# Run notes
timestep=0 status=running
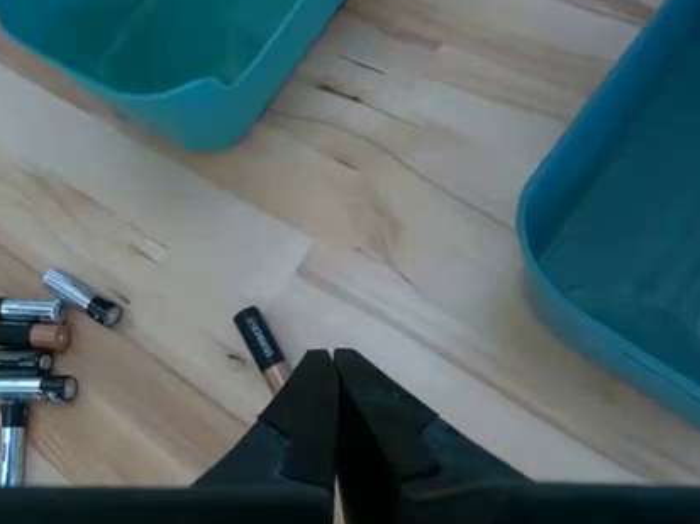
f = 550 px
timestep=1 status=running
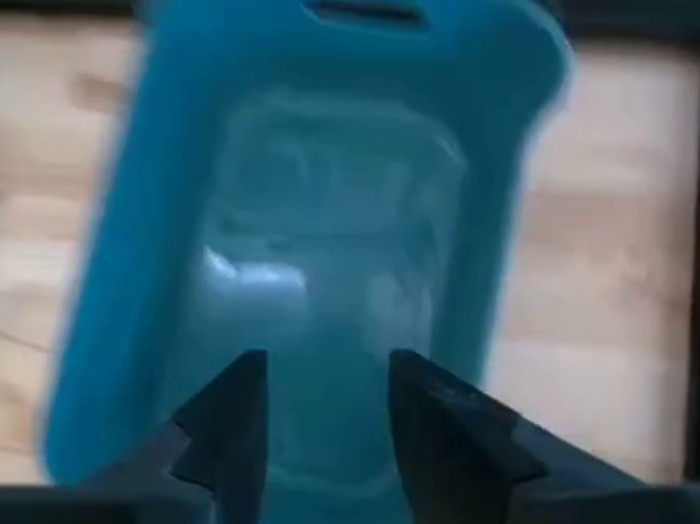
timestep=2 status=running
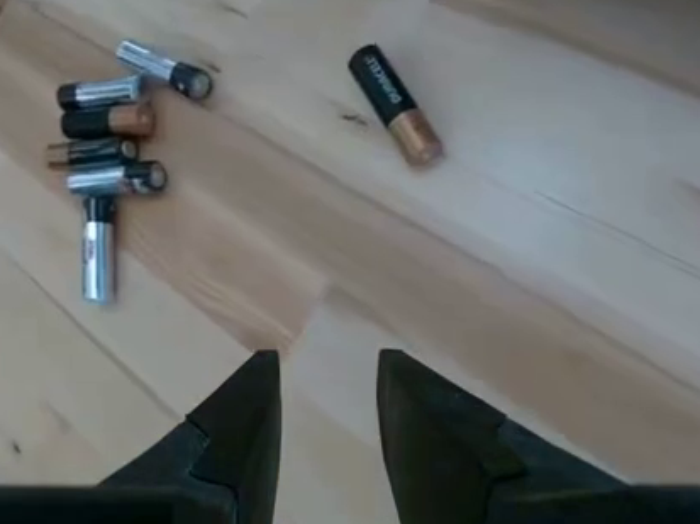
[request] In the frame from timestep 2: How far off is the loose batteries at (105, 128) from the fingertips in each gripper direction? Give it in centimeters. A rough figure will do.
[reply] 9 cm to the left, 3 cm up, 17 cm forward
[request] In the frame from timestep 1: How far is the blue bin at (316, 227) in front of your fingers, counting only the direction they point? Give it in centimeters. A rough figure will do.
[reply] 15 cm
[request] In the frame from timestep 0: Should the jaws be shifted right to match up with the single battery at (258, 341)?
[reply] no
